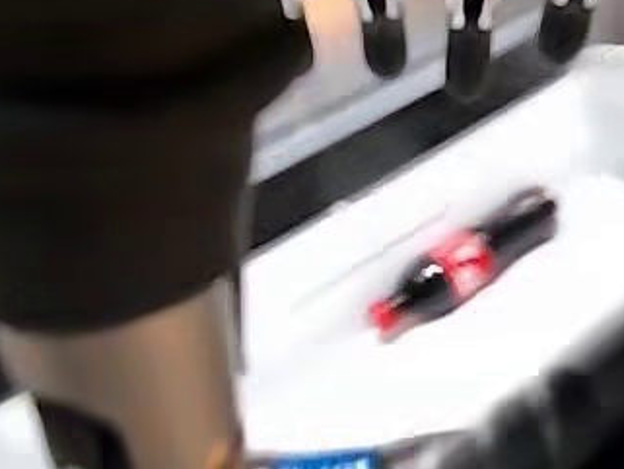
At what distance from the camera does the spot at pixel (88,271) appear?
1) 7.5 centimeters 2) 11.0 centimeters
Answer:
1)
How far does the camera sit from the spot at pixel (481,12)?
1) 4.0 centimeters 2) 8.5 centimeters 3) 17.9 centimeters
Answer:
3)
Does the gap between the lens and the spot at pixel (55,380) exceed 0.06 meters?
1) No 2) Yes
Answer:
2)
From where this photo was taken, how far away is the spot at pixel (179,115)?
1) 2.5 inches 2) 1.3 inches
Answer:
1)
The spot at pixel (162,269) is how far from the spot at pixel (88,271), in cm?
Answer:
0.8 centimeters
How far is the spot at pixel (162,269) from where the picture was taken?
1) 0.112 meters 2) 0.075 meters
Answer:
2)
